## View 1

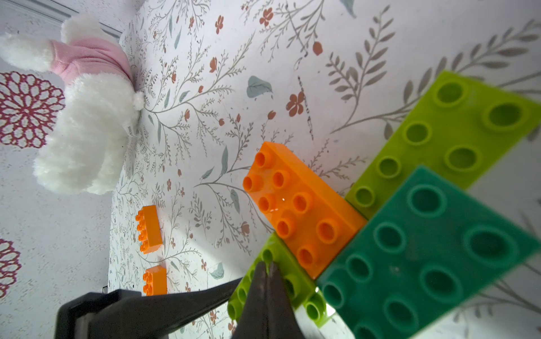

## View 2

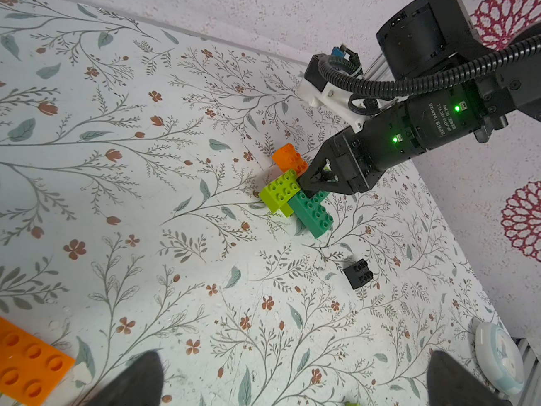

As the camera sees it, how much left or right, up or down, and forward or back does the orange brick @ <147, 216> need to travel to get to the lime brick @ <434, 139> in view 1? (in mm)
right by 253, then up by 84, then back by 244
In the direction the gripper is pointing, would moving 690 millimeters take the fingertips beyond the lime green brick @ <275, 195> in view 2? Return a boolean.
True
